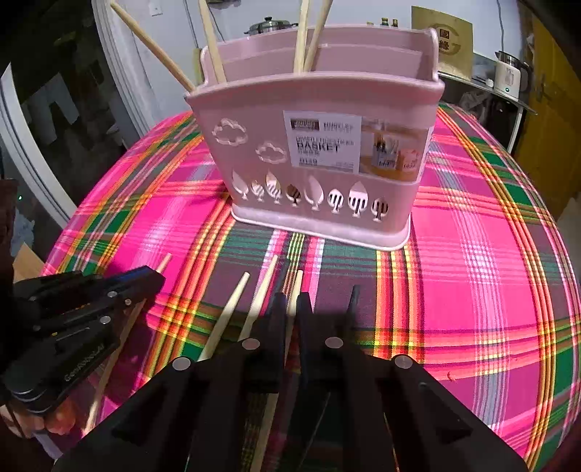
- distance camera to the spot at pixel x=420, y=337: 10.2cm
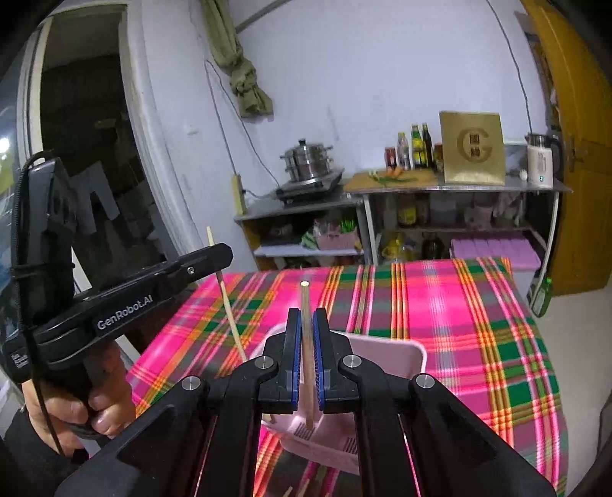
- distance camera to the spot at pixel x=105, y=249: 206.7cm
